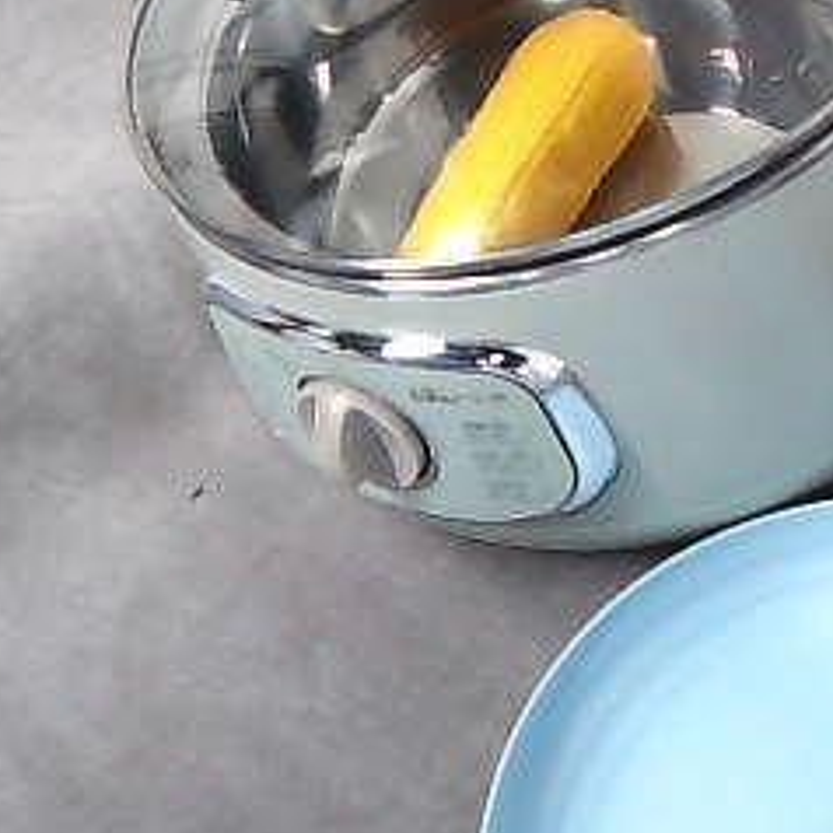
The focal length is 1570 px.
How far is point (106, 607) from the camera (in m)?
0.52
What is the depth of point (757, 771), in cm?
40.5
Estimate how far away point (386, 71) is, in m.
0.53
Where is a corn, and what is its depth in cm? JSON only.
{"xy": [572, 92], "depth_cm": 46.4}
